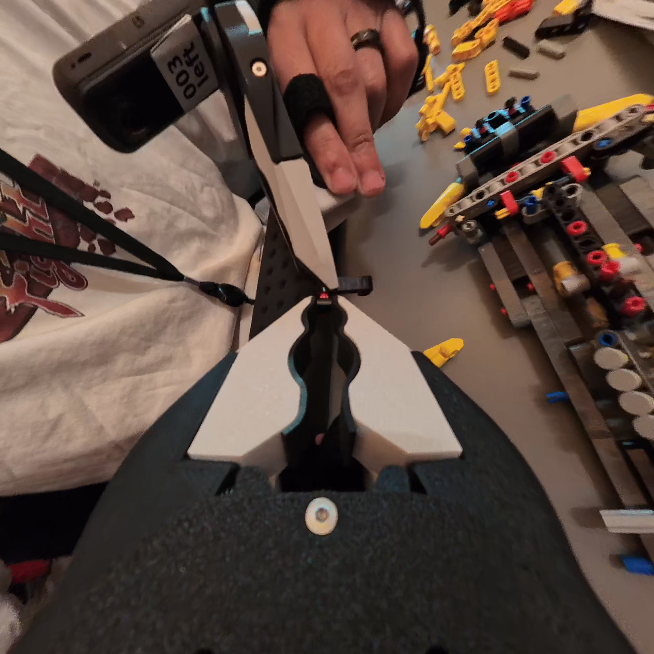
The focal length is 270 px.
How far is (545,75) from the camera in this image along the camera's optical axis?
0.189 m

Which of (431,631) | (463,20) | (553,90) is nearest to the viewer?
(431,631)

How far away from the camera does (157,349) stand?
0.252 meters

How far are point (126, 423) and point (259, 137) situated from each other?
239 mm

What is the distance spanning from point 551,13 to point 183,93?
266mm

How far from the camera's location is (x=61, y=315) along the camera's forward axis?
0.682ft

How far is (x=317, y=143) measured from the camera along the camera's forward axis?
13.5cm

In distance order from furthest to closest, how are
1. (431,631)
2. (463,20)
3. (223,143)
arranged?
(223,143) > (463,20) > (431,631)

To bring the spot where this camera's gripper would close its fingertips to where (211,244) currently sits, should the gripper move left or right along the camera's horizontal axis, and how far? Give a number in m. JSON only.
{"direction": "left", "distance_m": 0.128}

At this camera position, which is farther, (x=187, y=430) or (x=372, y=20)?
(x=372, y=20)

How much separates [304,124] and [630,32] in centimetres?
20.9

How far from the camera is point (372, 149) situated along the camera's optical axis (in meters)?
0.140

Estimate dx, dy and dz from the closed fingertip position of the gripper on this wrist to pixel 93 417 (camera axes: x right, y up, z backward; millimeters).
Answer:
(-182, -86, -63)

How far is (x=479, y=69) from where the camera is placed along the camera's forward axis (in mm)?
224

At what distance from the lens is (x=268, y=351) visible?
0.096 m

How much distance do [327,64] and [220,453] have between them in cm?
16.8

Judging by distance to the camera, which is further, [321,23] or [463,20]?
[463,20]

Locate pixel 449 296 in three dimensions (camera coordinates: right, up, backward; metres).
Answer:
(0.082, 0.020, -0.185)

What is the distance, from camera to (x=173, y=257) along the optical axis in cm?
27.5

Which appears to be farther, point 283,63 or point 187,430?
point 283,63

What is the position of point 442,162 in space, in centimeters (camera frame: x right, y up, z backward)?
(9.3, 13.2, -22.0)

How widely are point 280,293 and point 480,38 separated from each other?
268 mm

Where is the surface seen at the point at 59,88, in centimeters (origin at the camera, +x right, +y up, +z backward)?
(-13.5, 12.1, -13.9)

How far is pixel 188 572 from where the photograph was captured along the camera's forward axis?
43 millimetres

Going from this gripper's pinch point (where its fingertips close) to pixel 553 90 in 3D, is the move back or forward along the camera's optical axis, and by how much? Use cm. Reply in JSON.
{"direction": "forward", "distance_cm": 3.0}

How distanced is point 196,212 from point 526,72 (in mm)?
303

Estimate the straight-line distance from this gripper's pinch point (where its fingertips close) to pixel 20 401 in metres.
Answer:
0.225
